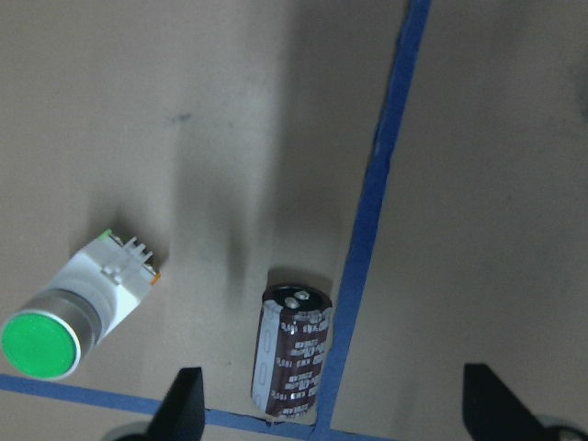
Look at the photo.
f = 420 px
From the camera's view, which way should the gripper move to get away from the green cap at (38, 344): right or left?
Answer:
right
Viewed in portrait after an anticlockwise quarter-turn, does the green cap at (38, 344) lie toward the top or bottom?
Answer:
bottom
